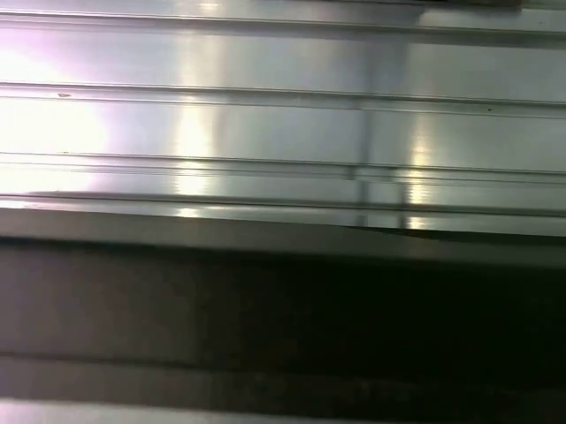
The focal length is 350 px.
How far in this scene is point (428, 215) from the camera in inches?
8.43

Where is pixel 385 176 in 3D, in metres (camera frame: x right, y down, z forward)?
(0.061, -0.024, 0.209)

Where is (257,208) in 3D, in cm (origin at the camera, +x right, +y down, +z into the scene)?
(-1.5, -0.5, 21.0)

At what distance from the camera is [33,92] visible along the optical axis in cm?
20.3

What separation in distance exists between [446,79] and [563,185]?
96 millimetres

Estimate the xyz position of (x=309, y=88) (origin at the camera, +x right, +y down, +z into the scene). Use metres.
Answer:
(0.015, -0.075, 0.204)

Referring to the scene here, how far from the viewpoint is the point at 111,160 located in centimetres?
20.5

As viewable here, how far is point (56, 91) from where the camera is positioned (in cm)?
20.3

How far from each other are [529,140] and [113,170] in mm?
248

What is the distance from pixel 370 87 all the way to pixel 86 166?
0.17 metres

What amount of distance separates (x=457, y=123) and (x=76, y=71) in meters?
0.23

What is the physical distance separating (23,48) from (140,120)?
80 mm

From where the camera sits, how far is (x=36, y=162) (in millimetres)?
205

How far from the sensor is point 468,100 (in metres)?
0.20

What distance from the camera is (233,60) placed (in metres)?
0.20

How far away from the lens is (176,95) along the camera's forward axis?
8.01 inches

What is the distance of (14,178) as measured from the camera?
205 millimetres

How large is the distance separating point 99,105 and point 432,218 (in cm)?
21.0
